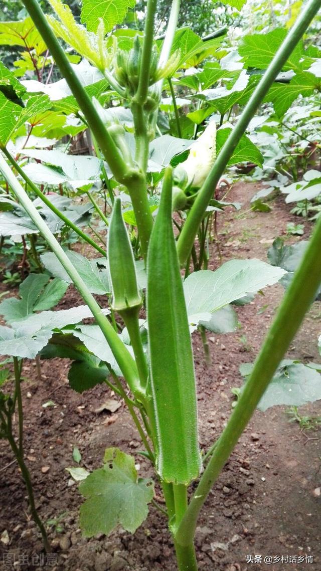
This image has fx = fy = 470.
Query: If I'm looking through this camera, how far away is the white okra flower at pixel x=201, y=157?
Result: approx. 0.344 m
